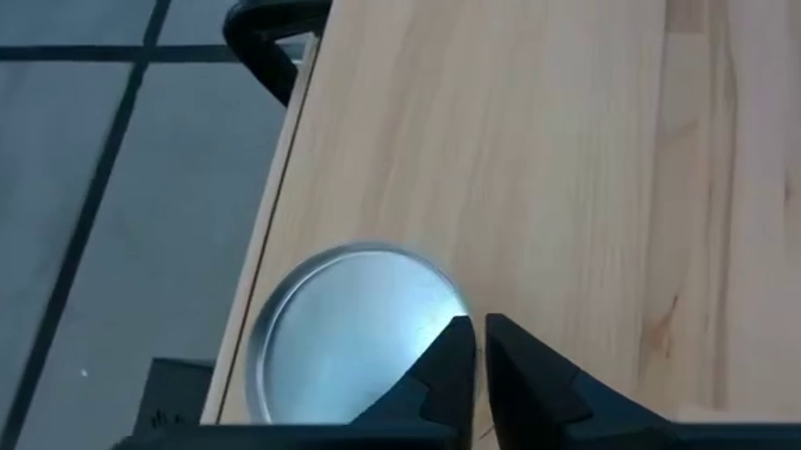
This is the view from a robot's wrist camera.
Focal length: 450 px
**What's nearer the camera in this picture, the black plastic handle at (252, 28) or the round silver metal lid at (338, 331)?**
the round silver metal lid

